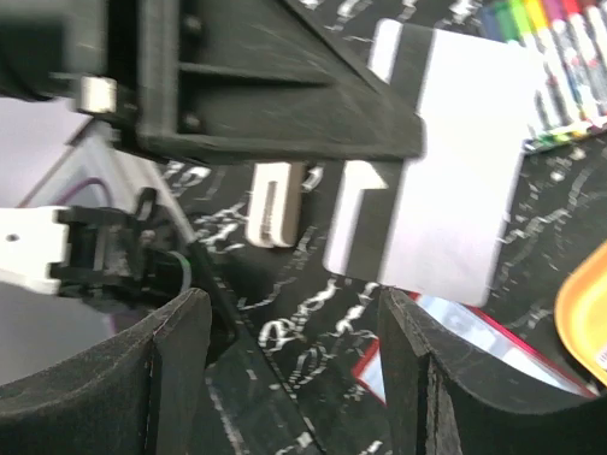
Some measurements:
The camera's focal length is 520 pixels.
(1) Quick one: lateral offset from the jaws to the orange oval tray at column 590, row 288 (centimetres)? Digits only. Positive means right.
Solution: 19.3
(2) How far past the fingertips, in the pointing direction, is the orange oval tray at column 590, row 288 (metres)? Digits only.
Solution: 0.114
